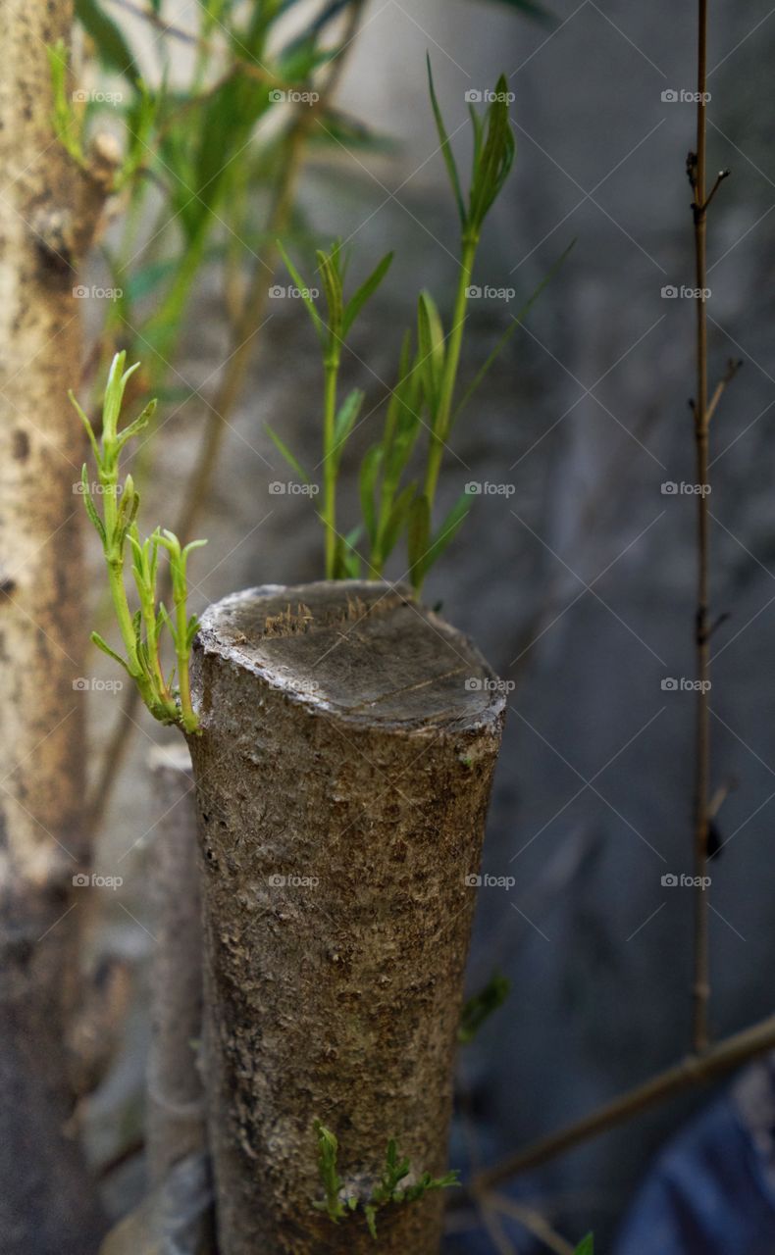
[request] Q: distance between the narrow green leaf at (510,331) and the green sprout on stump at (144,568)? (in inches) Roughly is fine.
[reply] It's about 5 inches.
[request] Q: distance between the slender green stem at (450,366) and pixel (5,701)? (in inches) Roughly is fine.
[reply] It's about 7 inches.
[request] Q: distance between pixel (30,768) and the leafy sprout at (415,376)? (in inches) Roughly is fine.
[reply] It's about 7 inches.
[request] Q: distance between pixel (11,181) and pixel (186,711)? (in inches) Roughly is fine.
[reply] It's about 8 inches.
